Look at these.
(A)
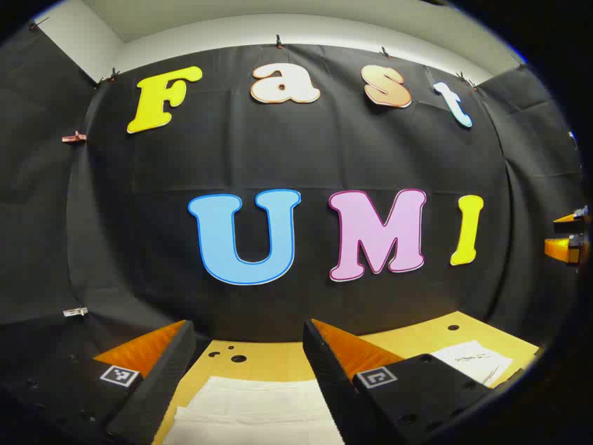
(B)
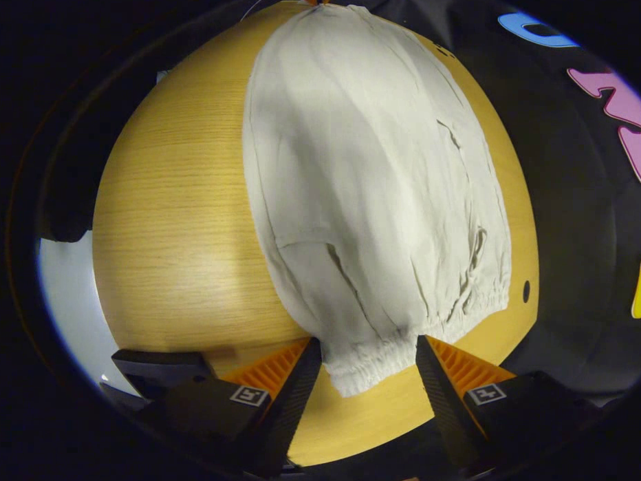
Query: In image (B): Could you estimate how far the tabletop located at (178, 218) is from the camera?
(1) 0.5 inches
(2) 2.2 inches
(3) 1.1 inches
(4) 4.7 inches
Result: 4
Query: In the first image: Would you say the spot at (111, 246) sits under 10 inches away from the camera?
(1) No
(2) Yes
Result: 1
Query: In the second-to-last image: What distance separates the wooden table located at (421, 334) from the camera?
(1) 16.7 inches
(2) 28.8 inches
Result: 2
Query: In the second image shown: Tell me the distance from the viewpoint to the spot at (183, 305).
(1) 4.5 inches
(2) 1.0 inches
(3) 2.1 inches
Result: 1
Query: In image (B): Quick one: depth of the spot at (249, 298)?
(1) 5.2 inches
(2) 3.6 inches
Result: 1
